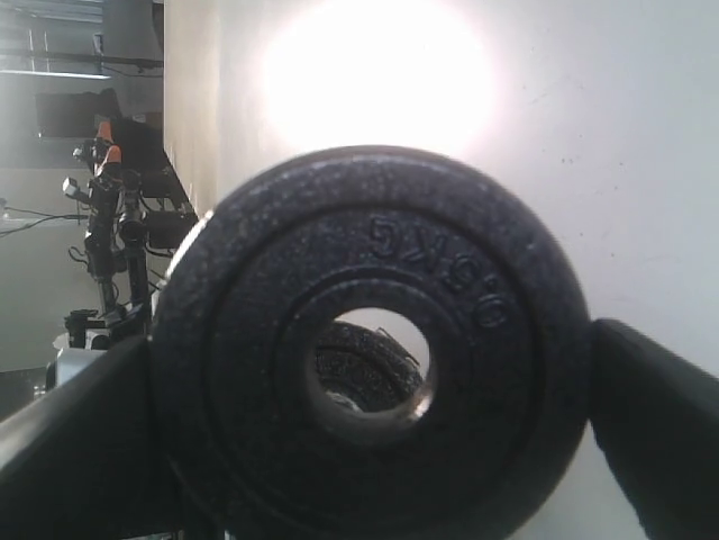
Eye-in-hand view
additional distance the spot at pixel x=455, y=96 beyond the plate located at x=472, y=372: 221mm
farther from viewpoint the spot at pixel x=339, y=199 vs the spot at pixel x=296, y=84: The spot at pixel x=296, y=84
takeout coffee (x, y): Takeout coffee not visible
